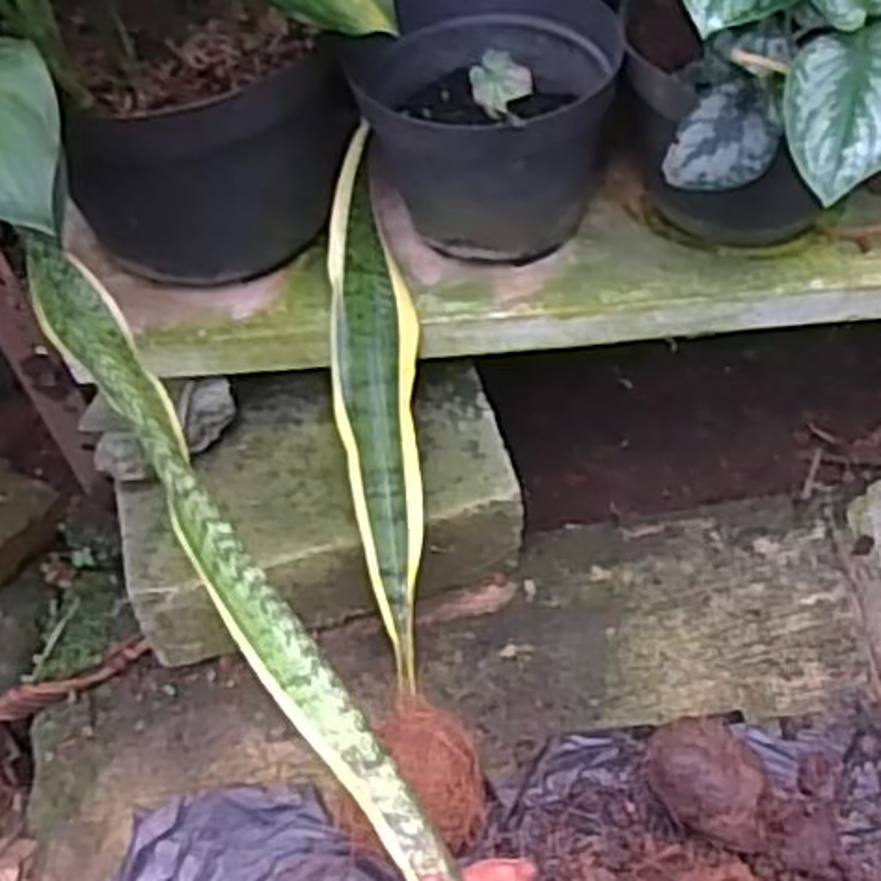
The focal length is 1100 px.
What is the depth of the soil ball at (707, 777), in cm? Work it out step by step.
Endpoints: (716, 718), (716, 845)
Actual size ~ 7.4 cm
Size in the image = 845 - 718 = 127 px
Distance = focal length * actual size / size in the image = 1100 * 7.4 / 127 = 64.1 cm
